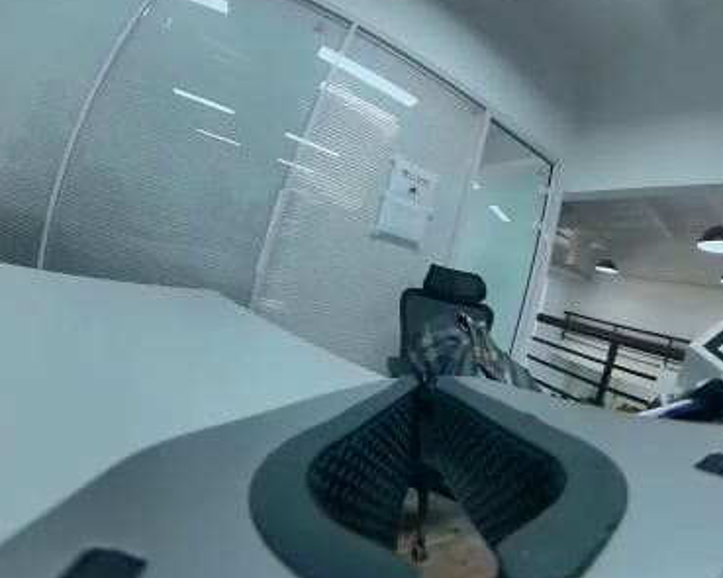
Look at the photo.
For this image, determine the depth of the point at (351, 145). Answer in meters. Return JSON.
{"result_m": 1.5}
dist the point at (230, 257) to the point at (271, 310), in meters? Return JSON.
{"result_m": 0.3}
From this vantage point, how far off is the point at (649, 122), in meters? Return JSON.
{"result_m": 1.4}
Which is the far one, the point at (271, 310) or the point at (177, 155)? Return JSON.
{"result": "point at (271, 310)"}
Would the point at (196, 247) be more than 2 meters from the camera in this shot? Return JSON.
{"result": false}
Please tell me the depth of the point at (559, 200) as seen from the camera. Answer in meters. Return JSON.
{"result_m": 2.2}
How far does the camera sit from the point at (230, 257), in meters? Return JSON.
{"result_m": 1.4}
